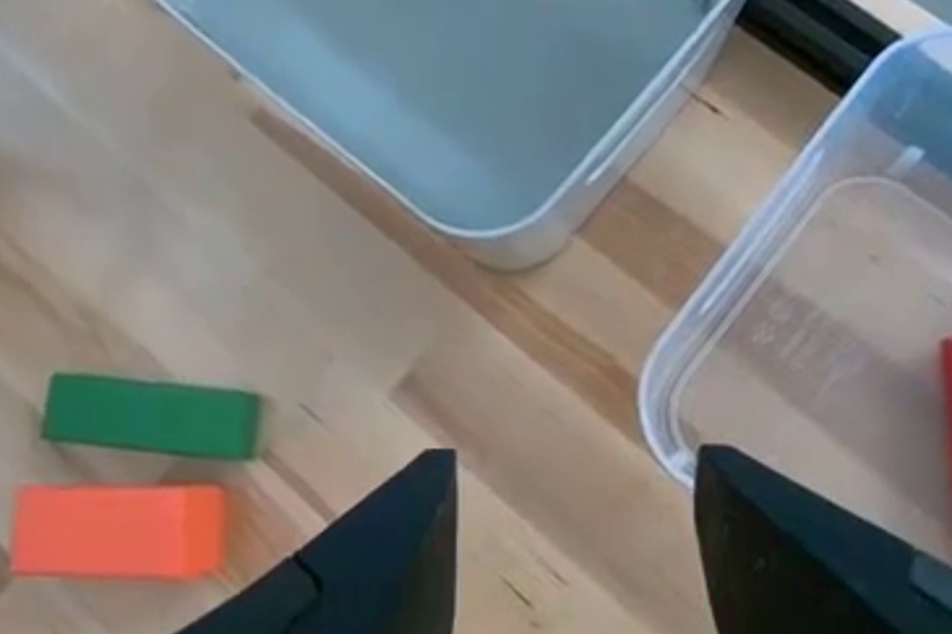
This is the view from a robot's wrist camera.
Could you tell me the width of the green block?
[A] 36 mm [B] 23 mm
Answer: [B] 23 mm
What length does the green block have?
[A] 115 mm [B] 79 mm
Answer: [B] 79 mm
